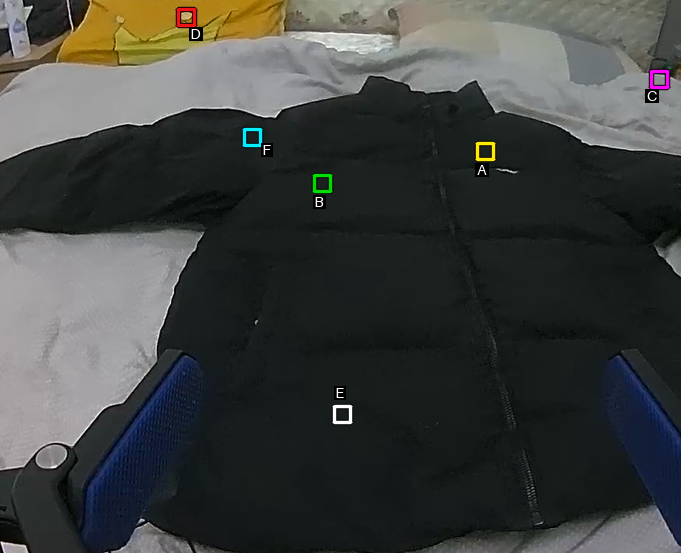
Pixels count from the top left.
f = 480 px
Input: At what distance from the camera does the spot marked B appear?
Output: Its depth is about 610 millimeters.
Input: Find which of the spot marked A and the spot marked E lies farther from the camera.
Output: The spot marked A, by depth.
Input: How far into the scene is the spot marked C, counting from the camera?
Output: 934 millimeters from the camera.
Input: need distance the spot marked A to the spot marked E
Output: Just about 481 millimeters.
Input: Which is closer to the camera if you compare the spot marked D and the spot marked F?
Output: Closer: the spot marked F
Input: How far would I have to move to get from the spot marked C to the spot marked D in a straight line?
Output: Straight line: 1256 millimeters.
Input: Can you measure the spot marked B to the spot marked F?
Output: roughly 129 millimeters
